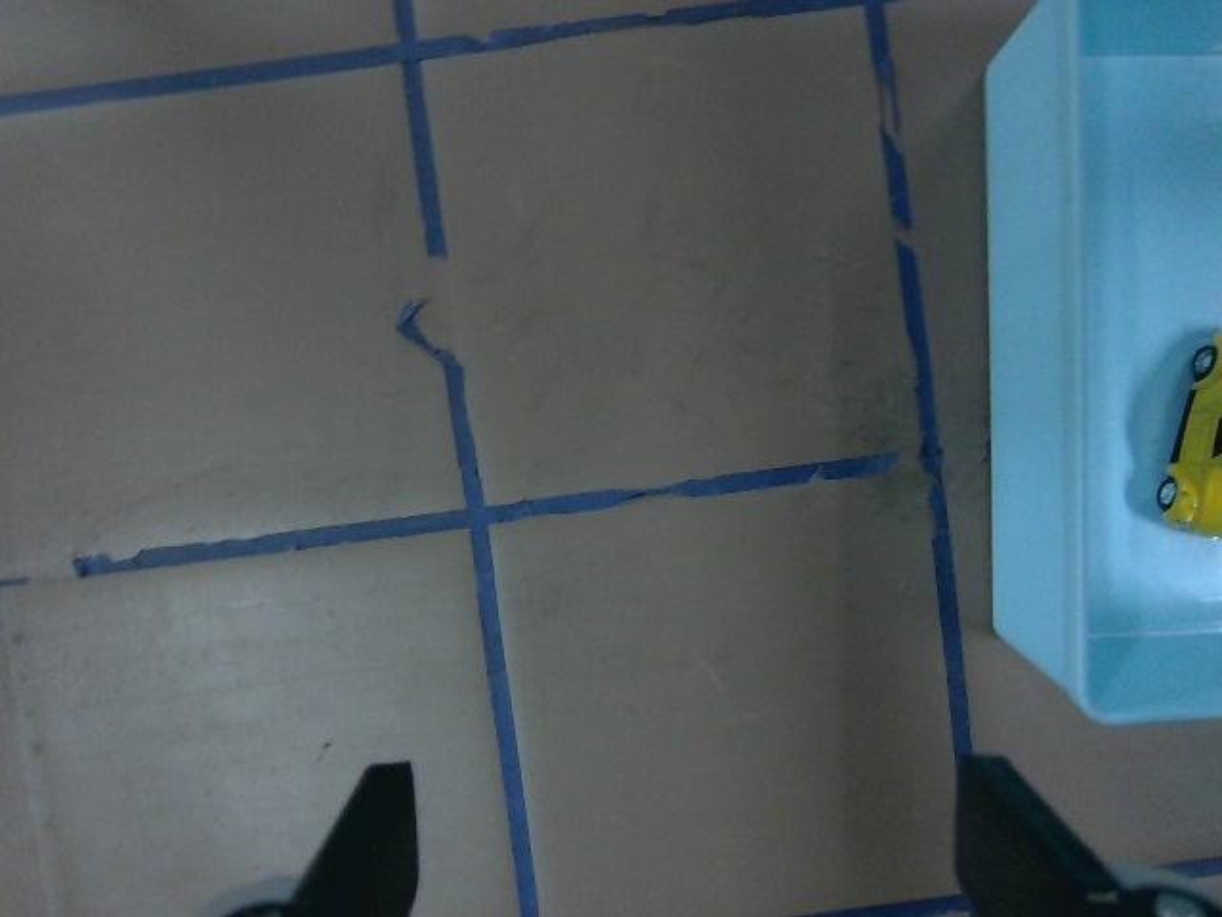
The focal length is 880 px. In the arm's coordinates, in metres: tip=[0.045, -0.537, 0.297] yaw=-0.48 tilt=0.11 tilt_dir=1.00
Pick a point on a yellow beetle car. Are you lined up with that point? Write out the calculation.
Yellow beetle car: at (1190, 491)
Where the gripper would land: (635, 579)
Offset right in the image ≈ 0.274 m
Offset up in the image ≈ 0.043 m
Image right, in the arm's axes = (cos(yaw), sin(yaw)) = (cos(-0.48), sin(-0.48)) = (0.887, -0.462)
Image up, in the arm's axes = (-sin(yaw), cos(yaw)) = (0.462, 0.887)
Move = offset right × image right + offset up × image up = 0.274 × (0.887, -0.462) + 0.043 × (0.462, 0.887) = (0.263, -0.088) m
New position = tip + move = (0.045, -0.537) + (0.263, -0.088) = (0.308, -0.625) m
Length of the move = √(0.263² + (-0.088)²) = 0.277 m
Lined up (within 0.02 m)? 0.277 ≥ 0.02, so no
